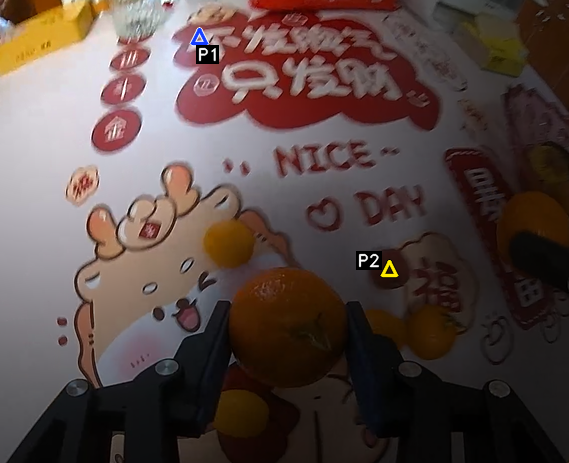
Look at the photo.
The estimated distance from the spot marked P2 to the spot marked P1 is 366 millimetres.
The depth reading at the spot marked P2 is 203 millimetres.
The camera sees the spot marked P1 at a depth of 341 millimetres.
